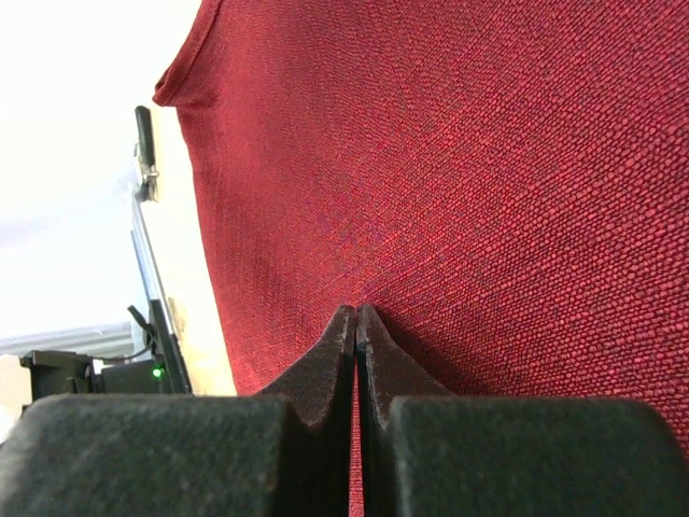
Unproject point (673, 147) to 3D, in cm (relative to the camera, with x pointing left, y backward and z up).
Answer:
(-4.9, -6.8, 1.7)

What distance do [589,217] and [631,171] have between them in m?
0.010

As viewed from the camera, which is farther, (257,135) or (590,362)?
(257,135)

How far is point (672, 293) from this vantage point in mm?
70

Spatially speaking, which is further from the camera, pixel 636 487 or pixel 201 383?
pixel 201 383

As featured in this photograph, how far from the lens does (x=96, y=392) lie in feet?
1.517

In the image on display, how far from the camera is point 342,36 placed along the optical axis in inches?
5.67

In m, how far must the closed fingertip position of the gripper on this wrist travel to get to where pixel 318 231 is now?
0.038

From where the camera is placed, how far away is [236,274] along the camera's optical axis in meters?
0.219

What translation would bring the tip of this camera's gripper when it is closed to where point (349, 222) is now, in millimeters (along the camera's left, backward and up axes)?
(2, -3, 29)

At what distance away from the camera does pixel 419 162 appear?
0.393ft

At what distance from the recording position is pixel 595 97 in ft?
0.257

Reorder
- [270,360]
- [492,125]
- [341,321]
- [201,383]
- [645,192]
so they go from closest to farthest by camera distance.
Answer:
[645,192] < [492,125] < [341,321] < [270,360] < [201,383]

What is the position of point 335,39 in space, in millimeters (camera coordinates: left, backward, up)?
(3, -148, 69)

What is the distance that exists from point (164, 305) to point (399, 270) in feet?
1.488

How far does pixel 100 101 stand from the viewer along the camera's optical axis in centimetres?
55.1

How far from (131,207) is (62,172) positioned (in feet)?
0.326

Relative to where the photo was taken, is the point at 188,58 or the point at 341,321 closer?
the point at 341,321

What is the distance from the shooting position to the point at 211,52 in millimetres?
231

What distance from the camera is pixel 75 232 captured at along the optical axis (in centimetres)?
66.5

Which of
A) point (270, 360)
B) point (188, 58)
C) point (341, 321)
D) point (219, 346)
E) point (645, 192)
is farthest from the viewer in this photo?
point (219, 346)

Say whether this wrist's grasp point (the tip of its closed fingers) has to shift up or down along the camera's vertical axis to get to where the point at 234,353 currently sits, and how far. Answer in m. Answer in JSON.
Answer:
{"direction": "down", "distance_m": 0.026}

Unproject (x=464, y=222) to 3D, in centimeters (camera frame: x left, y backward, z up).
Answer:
(-2.8, -10.8, 0.8)

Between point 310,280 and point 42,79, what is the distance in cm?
50.2

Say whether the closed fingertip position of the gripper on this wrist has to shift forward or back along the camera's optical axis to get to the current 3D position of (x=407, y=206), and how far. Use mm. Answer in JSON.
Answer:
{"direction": "back", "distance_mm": 23}

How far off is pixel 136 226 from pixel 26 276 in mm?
183

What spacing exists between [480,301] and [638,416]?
7.4cm
